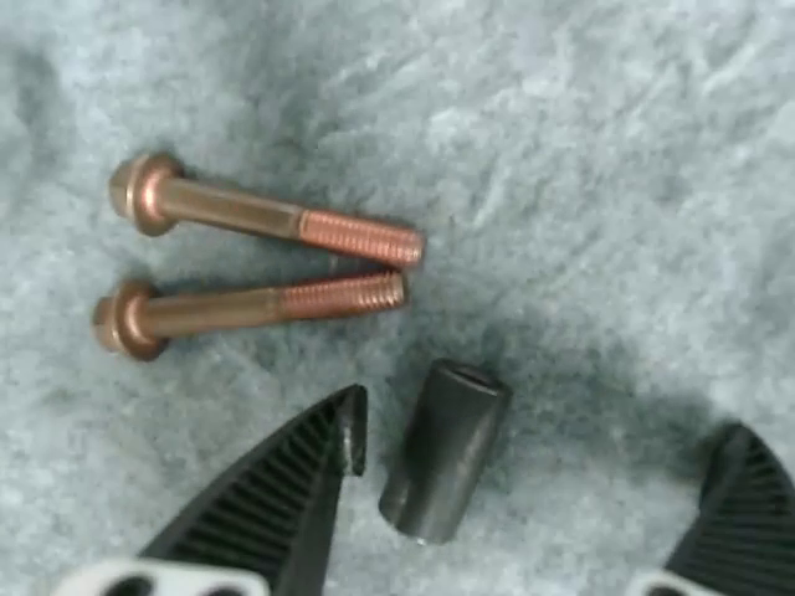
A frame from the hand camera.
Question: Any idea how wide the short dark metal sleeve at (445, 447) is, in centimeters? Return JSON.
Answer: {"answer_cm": 1.8}

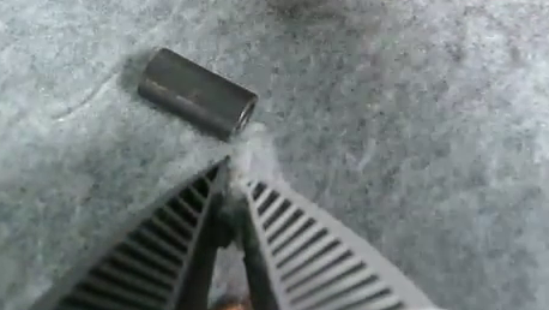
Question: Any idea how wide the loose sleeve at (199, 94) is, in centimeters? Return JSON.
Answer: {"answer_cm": 1.7}

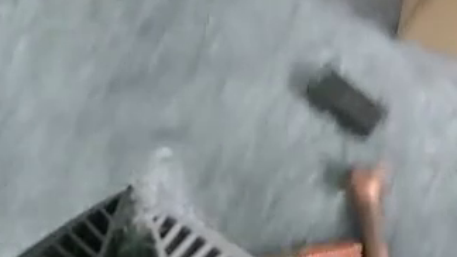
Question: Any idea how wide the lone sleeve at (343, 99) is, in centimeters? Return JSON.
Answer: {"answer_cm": 1.6}

